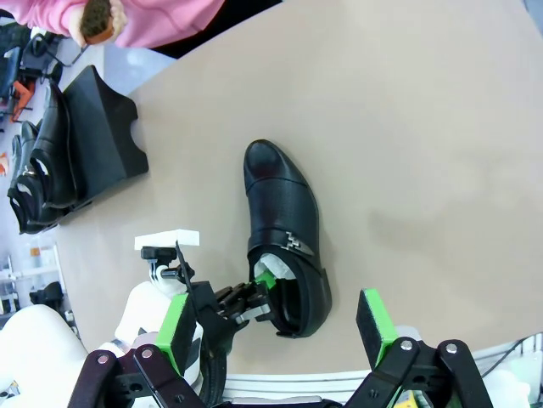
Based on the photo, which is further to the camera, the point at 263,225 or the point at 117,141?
the point at 117,141

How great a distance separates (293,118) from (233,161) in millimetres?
117

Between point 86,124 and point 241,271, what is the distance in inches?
16.44

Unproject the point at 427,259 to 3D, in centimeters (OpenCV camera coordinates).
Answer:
(20.5, 6.5, 36.7)

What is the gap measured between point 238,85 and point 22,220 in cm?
61.7

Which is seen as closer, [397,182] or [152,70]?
[397,182]

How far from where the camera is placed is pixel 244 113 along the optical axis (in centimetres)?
47.3

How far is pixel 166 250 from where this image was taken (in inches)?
10.68

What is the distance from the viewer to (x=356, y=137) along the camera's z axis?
40.1 cm

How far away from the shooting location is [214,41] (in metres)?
0.495

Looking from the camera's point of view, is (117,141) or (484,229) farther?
(117,141)

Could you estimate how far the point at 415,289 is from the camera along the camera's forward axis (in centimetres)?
37.4

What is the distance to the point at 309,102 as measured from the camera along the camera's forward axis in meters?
0.427

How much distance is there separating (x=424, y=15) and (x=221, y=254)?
0.493m

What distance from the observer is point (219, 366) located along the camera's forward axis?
11.06 inches

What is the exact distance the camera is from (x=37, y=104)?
8.679 ft

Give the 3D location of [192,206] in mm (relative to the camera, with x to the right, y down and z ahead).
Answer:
(-138, -5, 525)
